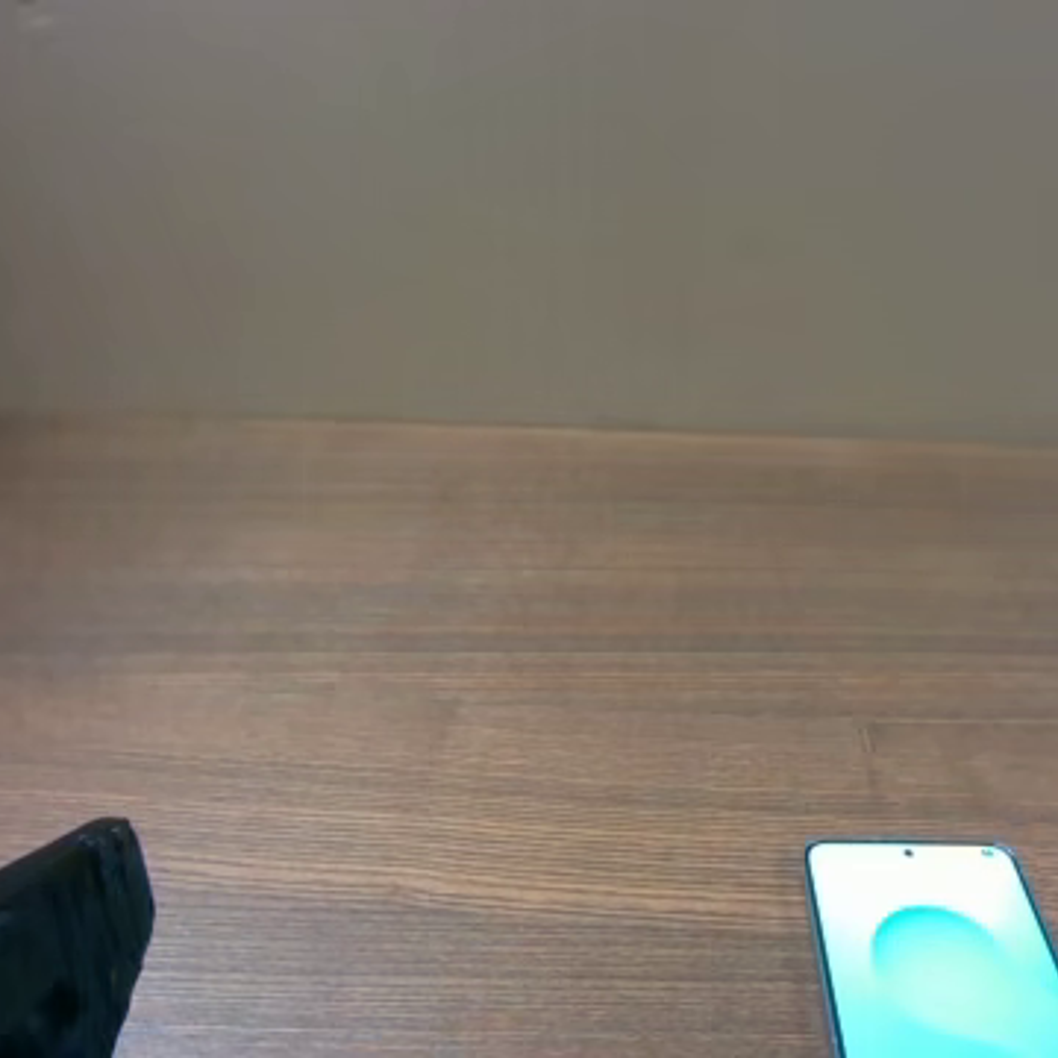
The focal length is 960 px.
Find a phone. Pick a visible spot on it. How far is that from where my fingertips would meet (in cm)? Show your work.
Where the fingertips would meet: pixel (609, 868), depth ≈ 9.5 cm
Phone: pixel (947, 985), depth ≈ 27.7 cm
Ahead = object depth - fingertip depth = 27.7 - 9.5 = 18.2 cm
Right of the fingertips ≈ 9.7 cm
Down from the fingertips ≈ 9.9 cm
Total distance = √(ahead² + right² + down²) = √(18.2² + 9.7² + 9.9²) = 22.9 cm
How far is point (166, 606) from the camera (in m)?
0.45
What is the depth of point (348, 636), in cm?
42.7
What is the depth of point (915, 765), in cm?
35.7
